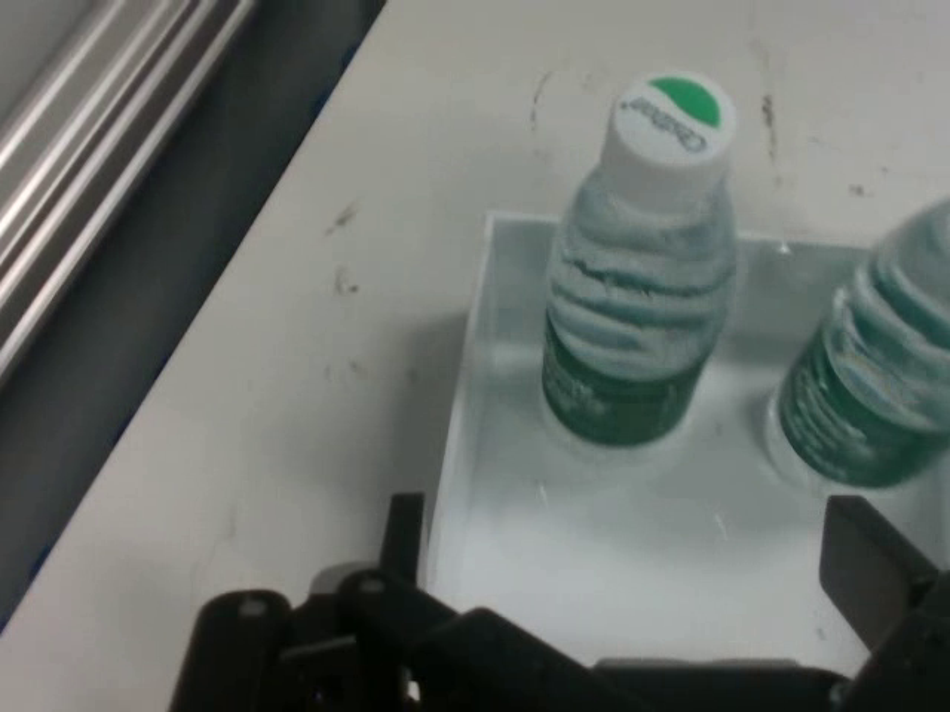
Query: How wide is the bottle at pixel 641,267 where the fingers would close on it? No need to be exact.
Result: 2 inches
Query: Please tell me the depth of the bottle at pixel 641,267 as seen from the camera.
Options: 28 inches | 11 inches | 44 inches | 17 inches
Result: 11 inches
